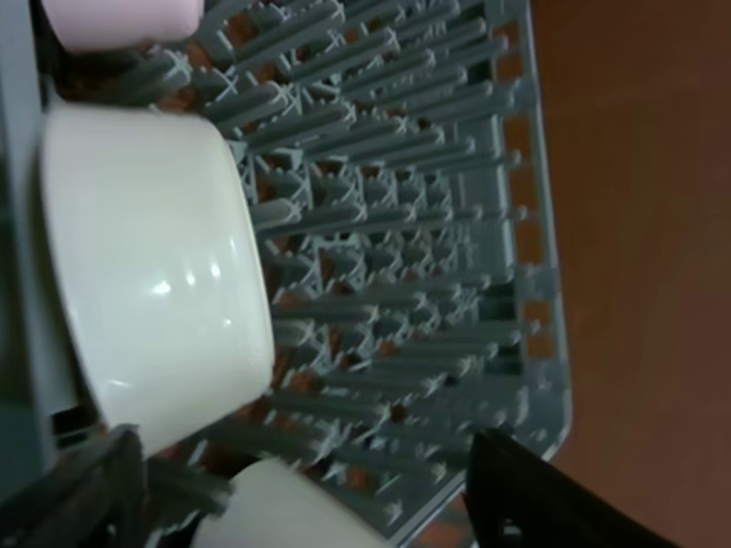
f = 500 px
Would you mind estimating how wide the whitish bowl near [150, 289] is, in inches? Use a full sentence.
The whitish bowl near [150, 289] measures 2.3 in across.
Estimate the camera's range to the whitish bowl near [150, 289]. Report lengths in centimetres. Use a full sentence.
The estimated depth of the whitish bowl near [150, 289] from the camera is 13.5 cm.
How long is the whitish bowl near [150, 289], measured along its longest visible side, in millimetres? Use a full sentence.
The longest visible dimension of the whitish bowl near [150, 289] is 102 mm.
